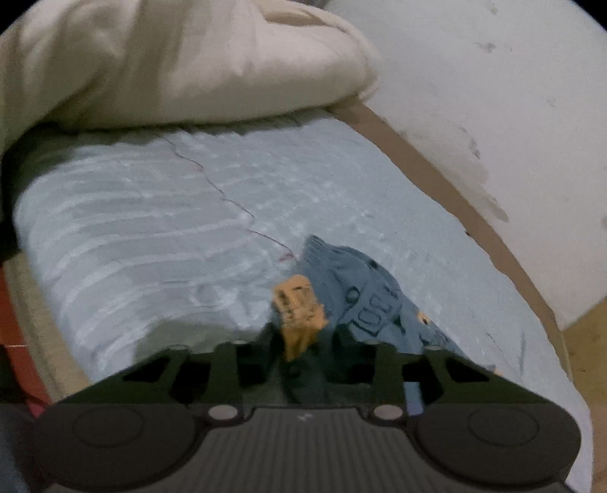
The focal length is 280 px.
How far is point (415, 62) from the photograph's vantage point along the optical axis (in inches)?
42.58

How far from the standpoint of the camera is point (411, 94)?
3.846ft

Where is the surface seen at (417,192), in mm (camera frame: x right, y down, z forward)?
(217, -145, 535)

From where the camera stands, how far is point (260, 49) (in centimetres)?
25.6

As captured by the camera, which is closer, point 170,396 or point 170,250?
point 170,396

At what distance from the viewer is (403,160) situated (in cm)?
92.8

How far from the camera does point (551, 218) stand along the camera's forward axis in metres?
1.004

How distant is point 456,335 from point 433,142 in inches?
48.75

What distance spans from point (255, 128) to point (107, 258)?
0.300 m

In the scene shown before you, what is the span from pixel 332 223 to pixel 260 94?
189 millimetres

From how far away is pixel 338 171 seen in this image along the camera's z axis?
397 millimetres

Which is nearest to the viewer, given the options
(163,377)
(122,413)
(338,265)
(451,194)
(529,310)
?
(122,413)

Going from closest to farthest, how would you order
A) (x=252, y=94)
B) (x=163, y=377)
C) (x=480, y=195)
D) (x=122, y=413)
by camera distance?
(x=122, y=413) → (x=163, y=377) → (x=252, y=94) → (x=480, y=195)

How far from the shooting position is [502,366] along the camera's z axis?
0.315 metres

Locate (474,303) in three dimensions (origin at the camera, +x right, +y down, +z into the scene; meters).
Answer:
(0.249, 0.060, 0.375)

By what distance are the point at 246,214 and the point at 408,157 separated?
0.964m

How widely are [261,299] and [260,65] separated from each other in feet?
0.872

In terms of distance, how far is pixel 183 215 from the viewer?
0.189m

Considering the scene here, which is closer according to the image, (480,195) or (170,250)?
(170,250)

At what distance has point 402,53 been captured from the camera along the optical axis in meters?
1.091

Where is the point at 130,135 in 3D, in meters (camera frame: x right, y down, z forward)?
(-0.172, -0.123, 0.211)

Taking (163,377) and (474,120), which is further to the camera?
(474,120)

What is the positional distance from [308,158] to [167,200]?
0.237 meters
